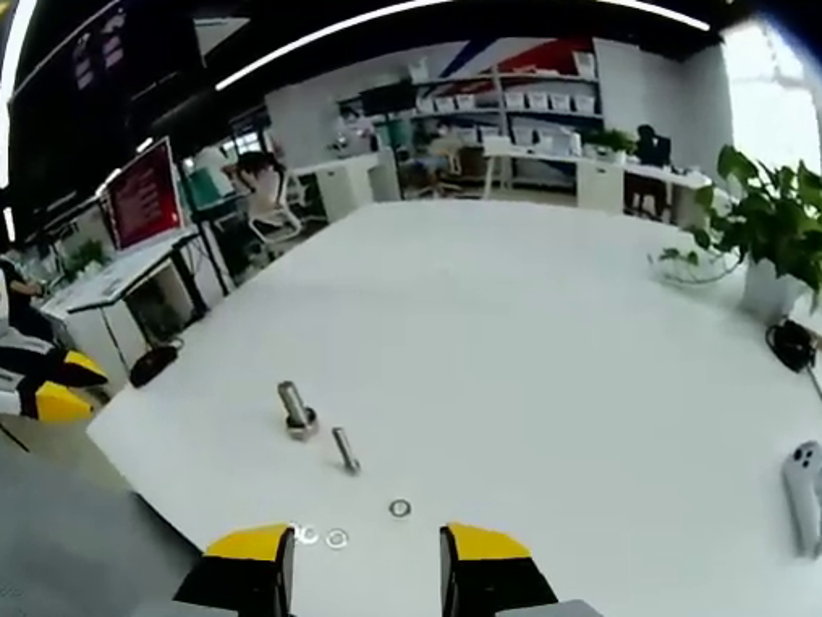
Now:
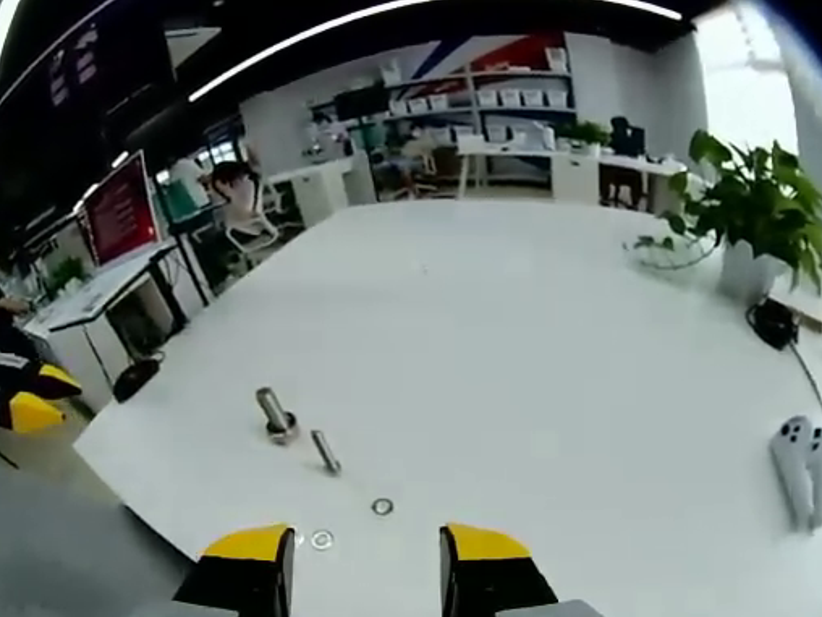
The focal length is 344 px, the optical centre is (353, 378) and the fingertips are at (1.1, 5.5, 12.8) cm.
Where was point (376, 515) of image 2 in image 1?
[394, 516]
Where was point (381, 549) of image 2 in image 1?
[394, 551]
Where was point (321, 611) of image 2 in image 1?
[326, 611]
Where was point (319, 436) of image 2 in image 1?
[340, 433]
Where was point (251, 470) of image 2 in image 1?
[269, 465]
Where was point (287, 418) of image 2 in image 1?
[307, 413]
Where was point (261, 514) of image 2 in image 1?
[276, 509]
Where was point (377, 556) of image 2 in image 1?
[390, 558]
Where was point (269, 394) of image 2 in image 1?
[290, 388]
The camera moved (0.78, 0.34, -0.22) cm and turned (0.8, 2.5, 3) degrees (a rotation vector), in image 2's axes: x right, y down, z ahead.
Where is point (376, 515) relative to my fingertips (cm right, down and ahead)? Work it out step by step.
In image 1: (394, 516)
Lens distortion: small
Without the rotation = (394, 516) rotated by (-0.8, -2.5, -3) degrees = (386, 519)
Parallax in x = 386 − 376 = 10 px
Pixels from centre = 386 − 353 = 33 px
Depth = (focal length × move right − pixels from centre × move ahead) ÷ parallax = (344 × 0.78 − 33 × (-0.22)) ÷ 10 = (268.32 − (-7.26)) ÷ 10 = 275.58 ÷ 10 = 27.6 cm
Right of the camera ≈ 2.0 cm
Down from the camera ≈ 11.6 cm
From the fingertips = (right, down, depth) − fingertips = (2.0, 11.6, 27.6) − (1.1, 5.5, 12.8) = (0.9, 6.1, 14.8) cm
Would the fingertips close on that exact spot? no
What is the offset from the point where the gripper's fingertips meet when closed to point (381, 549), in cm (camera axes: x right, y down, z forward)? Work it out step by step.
In image 1: (394, 551)
Lens distortion: too large to triangulate
Estimated depth ≈ 25.7 cm
Right of the camera ≈ 2.2 cm
Down from the camera ≈ 14.0 cm
From the fingertips = (right, down, depth) − fingertips = (2.2, 14.0, 25.7) − (1.1, 5.5, 12.8) = (1.1, 8.5, 12.9) cm
Would the fingertips close on that exact spot? no
